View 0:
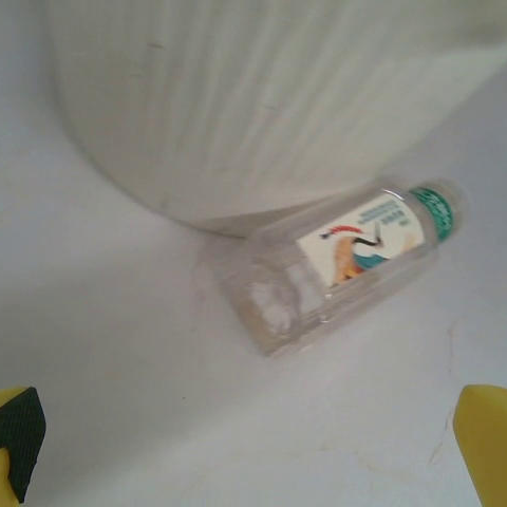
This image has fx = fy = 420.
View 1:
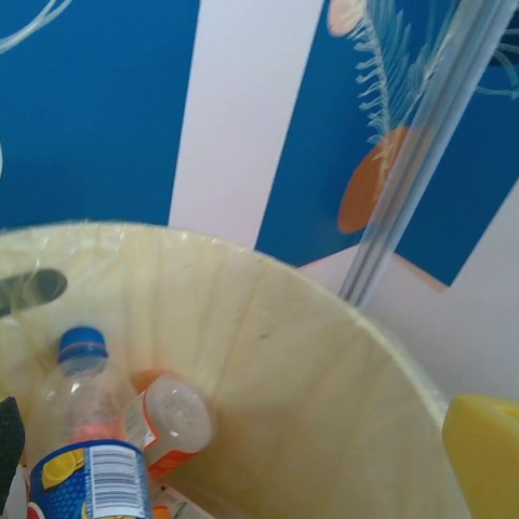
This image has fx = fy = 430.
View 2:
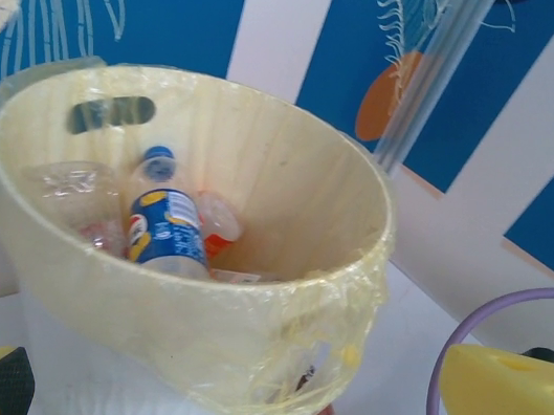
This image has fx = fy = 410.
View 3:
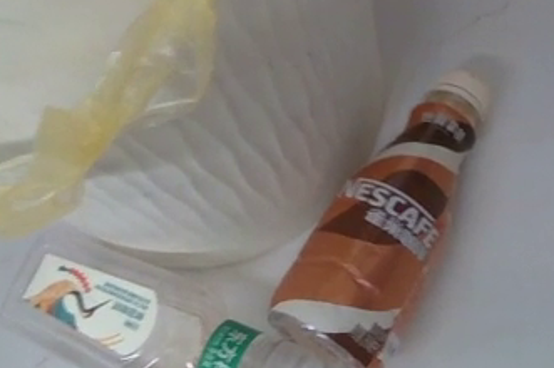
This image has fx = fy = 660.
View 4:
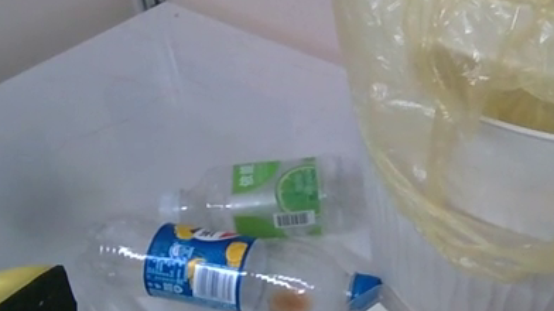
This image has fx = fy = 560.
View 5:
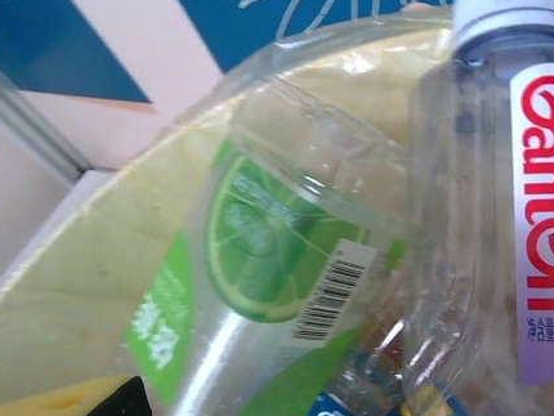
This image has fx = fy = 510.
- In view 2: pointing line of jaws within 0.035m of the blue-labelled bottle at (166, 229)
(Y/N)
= N
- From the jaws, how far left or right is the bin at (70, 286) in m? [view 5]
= 0.09 to the left
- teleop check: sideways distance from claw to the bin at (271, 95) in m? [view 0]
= 0.01 to the right
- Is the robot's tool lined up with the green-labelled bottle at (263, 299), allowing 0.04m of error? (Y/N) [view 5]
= Y
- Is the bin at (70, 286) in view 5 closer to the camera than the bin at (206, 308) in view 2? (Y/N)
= Y
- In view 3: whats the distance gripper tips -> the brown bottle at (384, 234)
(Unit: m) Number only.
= 0.21
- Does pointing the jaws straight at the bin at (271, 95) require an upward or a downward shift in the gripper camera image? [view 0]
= up
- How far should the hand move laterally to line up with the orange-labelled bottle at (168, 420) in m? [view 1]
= 0.04 to the left
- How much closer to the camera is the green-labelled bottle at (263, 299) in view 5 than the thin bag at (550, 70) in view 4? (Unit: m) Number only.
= 0.06
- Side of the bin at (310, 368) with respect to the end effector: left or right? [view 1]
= right
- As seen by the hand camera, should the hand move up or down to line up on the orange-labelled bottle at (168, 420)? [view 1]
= down
